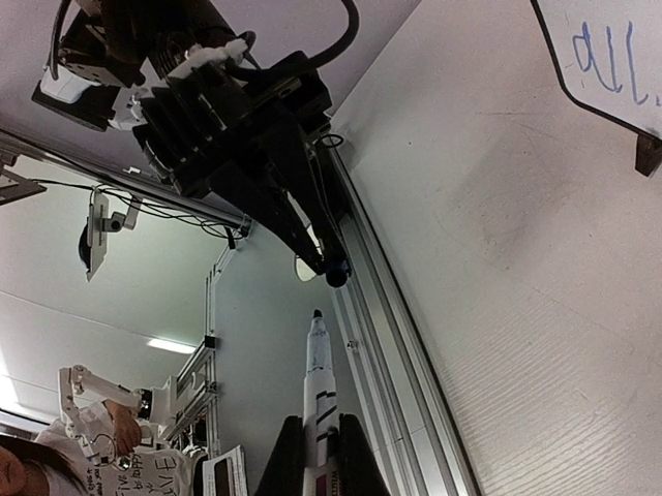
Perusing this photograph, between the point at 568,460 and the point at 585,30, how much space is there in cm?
29.1

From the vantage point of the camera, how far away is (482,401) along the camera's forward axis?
255mm

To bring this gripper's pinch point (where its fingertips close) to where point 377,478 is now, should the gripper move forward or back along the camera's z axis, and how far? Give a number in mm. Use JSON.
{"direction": "back", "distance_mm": 29}

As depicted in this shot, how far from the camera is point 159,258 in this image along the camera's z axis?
1217 mm

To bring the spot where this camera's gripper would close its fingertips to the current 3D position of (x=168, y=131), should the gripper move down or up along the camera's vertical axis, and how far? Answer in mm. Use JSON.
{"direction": "up", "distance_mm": 85}

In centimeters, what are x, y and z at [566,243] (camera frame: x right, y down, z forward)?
(19.0, -0.4, 23.4)

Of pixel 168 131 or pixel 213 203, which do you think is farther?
pixel 213 203

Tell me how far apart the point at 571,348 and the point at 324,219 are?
20.1 cm

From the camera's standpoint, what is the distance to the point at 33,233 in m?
1.019

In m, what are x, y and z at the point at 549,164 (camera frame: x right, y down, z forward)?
(0.197, -0.074, 0.262)

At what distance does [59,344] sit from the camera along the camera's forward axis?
5.253 ft

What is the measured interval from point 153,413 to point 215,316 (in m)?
0.373

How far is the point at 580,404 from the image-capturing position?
187 mm

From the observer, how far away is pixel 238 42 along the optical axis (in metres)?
0.121

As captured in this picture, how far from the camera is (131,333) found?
1.569 m

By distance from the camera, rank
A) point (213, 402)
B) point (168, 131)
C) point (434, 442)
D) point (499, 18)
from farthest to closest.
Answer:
1. point (213, 402)
2. point (499, 18)
3. point (434, 442)
4. point (168, 131)

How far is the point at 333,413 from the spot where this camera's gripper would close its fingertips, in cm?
0.4

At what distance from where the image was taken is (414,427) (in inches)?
11.33

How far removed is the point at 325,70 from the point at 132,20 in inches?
20.66

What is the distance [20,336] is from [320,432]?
2346mm

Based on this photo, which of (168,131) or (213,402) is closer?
(168,131)

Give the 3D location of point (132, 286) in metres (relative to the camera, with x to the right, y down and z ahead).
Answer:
(-0.787, 0.156, 1.324)

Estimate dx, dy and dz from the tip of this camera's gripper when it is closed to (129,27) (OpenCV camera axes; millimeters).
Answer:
(-106, -170, 51)

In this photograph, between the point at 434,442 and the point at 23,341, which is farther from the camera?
the point at 23,341

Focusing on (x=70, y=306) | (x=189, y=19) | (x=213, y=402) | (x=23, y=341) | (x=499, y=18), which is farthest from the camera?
(x=23, y=341)

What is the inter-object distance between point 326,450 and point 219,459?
25.07 inches

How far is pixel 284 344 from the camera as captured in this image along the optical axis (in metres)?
0.530
